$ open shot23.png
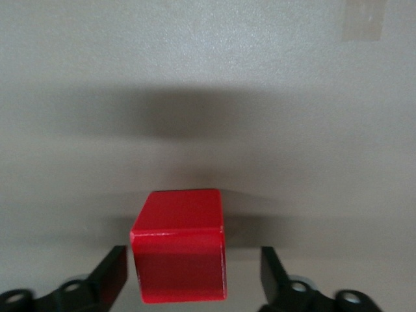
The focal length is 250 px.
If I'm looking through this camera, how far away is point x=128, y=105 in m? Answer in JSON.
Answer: {"answer_m": 0.156}
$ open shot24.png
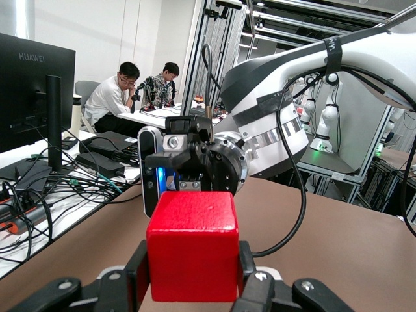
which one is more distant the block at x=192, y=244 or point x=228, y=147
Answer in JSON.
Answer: {"answer": "point x=228, y=147"}
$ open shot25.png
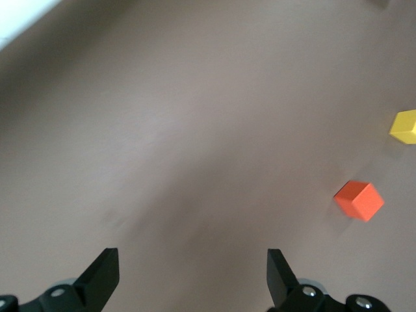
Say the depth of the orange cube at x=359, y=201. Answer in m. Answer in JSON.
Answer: {"answer_m": 0.437}
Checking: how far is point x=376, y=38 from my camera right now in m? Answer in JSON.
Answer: {"answer_m": 0.502}
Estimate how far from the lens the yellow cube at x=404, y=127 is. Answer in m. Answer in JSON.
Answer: {"answer_m": 0.487}
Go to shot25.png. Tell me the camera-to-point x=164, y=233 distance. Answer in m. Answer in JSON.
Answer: {"answer_m": 0.411}
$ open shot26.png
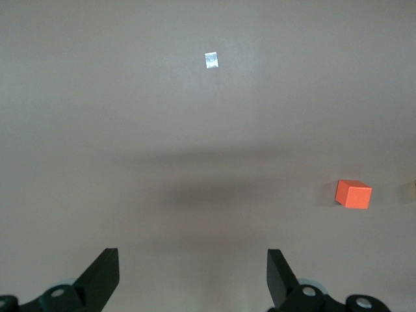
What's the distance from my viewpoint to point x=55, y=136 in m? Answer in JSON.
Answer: {"answer_m": 0.556}
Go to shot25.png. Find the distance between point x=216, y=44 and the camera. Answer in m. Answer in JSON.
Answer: {"answer_m": 0.429}
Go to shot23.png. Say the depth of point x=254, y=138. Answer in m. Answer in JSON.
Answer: {"answer_m": 0.163}
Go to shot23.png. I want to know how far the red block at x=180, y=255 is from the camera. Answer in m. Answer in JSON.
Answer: {"answer_m": 0.133}
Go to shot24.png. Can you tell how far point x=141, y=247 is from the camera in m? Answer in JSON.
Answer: {"answer_m": 0.147}
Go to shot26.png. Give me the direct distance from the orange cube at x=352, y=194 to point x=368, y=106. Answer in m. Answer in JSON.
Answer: {"answer_m": 0.194}
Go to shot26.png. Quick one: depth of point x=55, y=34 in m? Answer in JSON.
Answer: {"answer_m": 0.509}
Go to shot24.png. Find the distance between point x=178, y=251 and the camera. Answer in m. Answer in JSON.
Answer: {"answer_m": 0.134}
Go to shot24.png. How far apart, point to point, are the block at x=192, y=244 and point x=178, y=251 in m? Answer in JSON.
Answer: {"answer_m": 0.009}
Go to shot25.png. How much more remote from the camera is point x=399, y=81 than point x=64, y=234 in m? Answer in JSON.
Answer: {"answer_m": 0.135}
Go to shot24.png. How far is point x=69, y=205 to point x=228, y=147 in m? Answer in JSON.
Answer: {"answer_m": 0.620}
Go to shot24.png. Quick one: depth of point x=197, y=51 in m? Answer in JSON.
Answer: {"answer_m": 1.241}
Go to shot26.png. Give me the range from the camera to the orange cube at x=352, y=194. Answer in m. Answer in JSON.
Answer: {"answer_m": 0.537}
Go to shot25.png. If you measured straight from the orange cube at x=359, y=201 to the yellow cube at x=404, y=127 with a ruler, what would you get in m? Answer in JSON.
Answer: {"answer_m": 0.187}
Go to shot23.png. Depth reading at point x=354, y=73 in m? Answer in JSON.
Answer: {"answer_m": 0.152}
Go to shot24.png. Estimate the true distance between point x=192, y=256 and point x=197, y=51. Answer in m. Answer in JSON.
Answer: {"answer_m": 1.251}
